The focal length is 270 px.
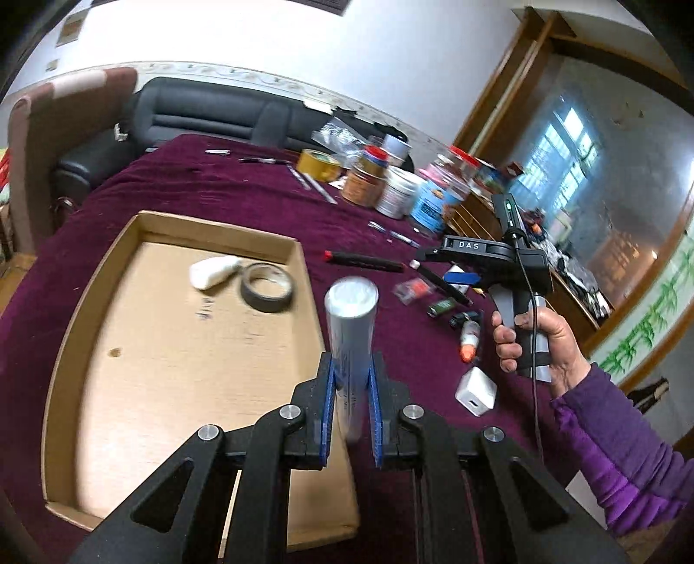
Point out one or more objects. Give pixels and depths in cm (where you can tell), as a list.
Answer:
- white marker [351, 330]: 8.2 cm
- cardboard tray [87, 321]
- grey tape roll [267, 293]: 27.0 cm

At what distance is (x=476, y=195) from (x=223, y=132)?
141.5 cm

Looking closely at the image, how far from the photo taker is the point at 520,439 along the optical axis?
26.6 cm

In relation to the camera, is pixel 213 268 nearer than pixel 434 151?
Yes

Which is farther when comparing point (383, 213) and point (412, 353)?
point (383, 213)

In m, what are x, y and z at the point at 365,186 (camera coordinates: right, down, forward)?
(0.036, -0.223, 0.526)

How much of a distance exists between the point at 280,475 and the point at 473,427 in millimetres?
283

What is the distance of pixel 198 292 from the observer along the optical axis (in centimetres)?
23.0

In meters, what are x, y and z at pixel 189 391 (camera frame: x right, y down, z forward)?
(-0.119, 0.074, 0.164)

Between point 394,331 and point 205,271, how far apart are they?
225 mm

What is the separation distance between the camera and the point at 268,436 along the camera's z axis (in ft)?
0.214

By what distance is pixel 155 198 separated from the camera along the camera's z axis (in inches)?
11.67

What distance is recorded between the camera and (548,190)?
4.051 feet

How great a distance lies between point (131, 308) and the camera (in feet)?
0.594

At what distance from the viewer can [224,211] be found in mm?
349

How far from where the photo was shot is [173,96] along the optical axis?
882 mm

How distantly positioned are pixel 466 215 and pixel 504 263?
129.7 cm

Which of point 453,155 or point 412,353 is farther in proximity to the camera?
point 453,155
